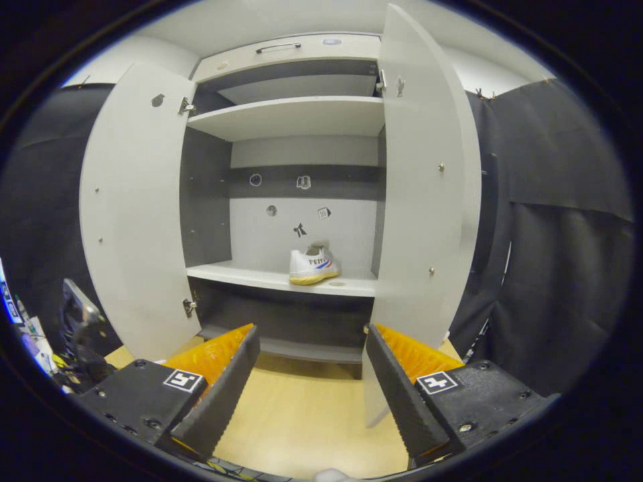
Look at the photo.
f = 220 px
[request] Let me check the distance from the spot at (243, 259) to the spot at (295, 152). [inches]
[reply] roughly 17.7 in
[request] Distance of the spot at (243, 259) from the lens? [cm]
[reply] roughly 73.0 cm
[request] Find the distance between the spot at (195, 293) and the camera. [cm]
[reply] roughly 49.5 cm
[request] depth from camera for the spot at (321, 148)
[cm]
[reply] roughly 61.0 cm
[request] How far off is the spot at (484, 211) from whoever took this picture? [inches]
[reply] roughly 30.3 in
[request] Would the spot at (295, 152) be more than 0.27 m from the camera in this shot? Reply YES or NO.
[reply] YES
